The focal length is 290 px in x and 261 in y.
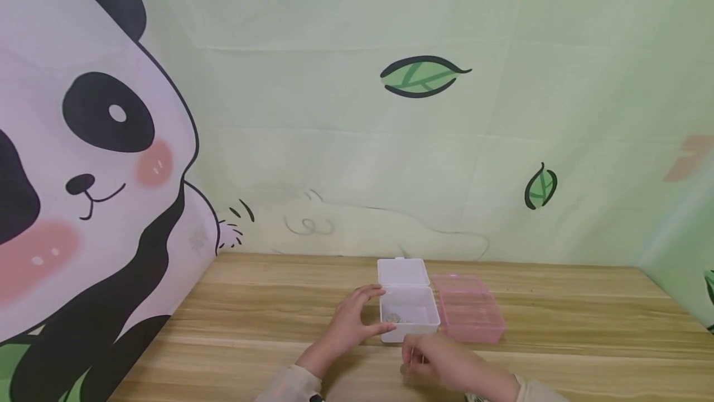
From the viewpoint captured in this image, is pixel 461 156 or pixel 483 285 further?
pixel 483 285

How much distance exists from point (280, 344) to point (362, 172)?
1.223 feet

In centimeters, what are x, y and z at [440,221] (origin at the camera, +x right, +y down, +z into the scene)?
(17.2, 5.0, 63.2)

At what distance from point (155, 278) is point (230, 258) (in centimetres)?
21.3

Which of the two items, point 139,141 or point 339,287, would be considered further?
point 339,287

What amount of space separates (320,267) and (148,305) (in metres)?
0.327

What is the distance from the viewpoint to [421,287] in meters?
0.557

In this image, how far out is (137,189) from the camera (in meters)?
0.441

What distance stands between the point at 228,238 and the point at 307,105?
417 millimetres

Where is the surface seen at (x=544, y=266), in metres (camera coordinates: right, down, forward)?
(0.420, 0.168, 0.665)

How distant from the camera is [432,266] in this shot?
0.682 meters

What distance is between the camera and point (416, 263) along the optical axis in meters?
0.603

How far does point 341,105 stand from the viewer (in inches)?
19.04

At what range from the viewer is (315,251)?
2.292 feet

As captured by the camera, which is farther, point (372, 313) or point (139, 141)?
point (372, 313)

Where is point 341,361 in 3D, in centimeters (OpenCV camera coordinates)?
(-3.4, 29.6, 47.9)

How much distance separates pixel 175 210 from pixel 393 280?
0.438 metres

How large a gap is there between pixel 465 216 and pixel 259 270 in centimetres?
47.9

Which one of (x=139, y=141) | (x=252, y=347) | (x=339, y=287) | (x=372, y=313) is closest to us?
(x=139, y=141)

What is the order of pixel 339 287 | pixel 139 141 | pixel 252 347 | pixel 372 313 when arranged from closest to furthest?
pixel 139 141
pixel 252 347
pixel 372 313
pixel 339 287

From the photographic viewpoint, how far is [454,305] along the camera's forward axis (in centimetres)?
57.3

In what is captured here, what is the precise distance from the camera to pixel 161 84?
0.460 metres

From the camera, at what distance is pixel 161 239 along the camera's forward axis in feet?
1.681
